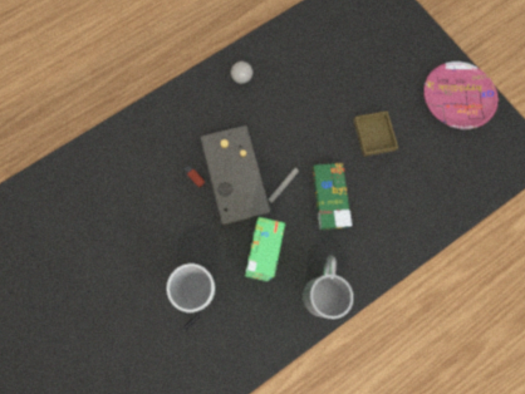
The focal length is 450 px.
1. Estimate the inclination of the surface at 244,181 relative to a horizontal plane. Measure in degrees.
0°
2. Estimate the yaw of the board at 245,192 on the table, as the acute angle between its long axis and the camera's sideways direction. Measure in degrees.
75°
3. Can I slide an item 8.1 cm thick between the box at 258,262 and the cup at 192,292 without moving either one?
No
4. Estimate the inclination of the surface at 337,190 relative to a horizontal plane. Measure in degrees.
0°
